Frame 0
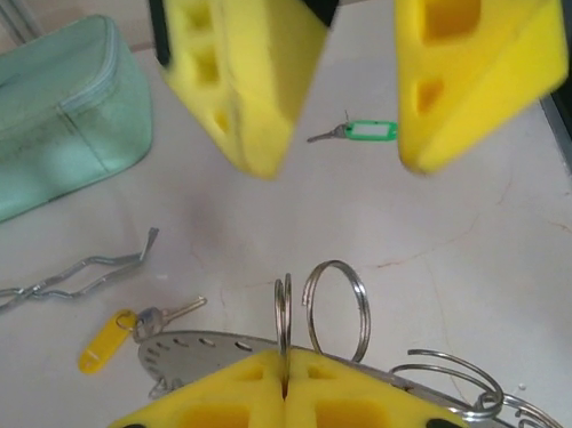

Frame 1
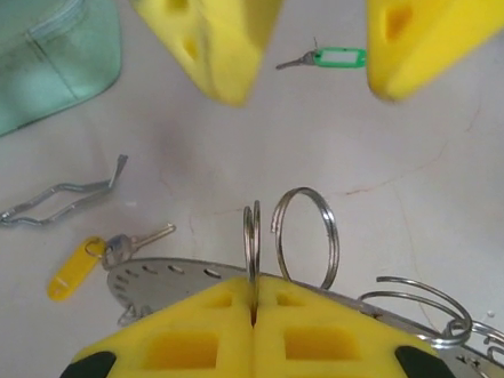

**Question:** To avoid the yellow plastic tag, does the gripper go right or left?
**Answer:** right

